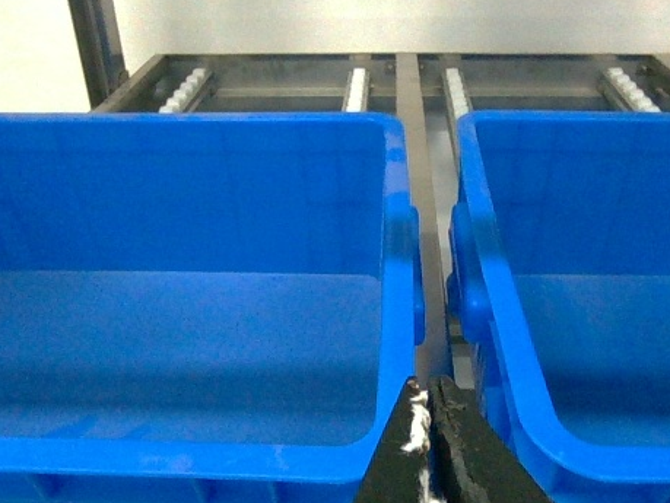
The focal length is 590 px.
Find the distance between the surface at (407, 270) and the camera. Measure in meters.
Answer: 0.311 m
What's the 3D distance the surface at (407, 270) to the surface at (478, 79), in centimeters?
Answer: 84.3 cm
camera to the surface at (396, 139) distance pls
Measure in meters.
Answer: 0.437 m
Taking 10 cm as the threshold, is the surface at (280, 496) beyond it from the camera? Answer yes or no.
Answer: Yes
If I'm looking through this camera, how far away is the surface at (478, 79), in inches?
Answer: 41.7 in
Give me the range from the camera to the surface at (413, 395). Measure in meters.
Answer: 0.088 m
